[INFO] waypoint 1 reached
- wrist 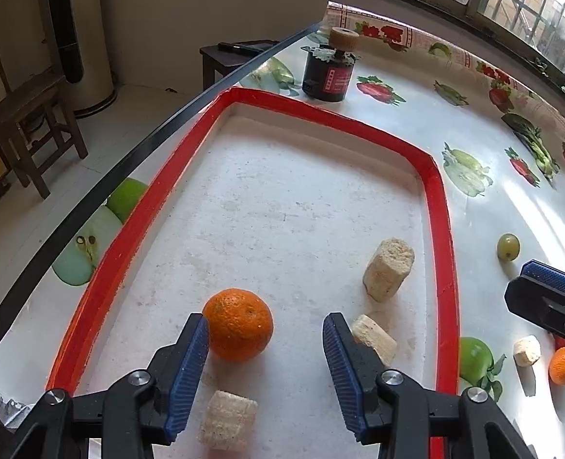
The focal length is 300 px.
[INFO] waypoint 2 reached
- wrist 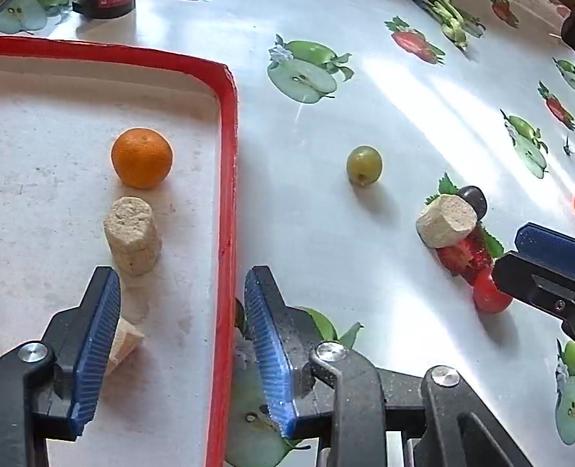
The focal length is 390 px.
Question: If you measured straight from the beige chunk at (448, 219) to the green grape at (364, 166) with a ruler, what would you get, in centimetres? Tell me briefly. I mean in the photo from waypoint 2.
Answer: Roughly 6.8 cm in a straight line.

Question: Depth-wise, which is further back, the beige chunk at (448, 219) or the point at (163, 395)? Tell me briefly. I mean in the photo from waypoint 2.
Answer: The beige chunk at (448, 219) is more distant.

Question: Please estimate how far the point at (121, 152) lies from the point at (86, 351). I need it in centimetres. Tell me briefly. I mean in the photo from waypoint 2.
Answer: I get 14.8 cm.

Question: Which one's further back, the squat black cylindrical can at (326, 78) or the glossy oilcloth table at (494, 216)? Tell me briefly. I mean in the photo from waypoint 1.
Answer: My answer is the squat black cylindrical can.

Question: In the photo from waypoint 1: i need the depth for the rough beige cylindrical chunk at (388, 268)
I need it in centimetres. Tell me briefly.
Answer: It's 16.6 cm away.

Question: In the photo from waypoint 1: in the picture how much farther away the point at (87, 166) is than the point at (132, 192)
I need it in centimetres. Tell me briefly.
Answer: Roughly 104.3 cm.

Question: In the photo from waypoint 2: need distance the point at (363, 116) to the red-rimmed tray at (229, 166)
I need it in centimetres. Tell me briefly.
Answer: They're about 14.4 cm apart.

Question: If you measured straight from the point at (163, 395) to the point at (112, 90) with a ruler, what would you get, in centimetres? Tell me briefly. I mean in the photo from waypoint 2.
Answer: I'd say 20.8 cm.

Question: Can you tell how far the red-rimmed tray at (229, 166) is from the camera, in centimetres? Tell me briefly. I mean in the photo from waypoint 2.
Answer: It's 22.4 cm away.

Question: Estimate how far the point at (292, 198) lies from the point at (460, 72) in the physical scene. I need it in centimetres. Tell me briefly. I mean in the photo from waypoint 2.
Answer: Estimated: 30.3 cm.

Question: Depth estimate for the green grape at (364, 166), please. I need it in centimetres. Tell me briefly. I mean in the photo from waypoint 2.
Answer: It's 26.0 cm away.

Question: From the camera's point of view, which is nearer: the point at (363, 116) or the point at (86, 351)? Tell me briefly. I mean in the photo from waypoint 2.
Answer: It looks like the point at (86, 351) is nearer.

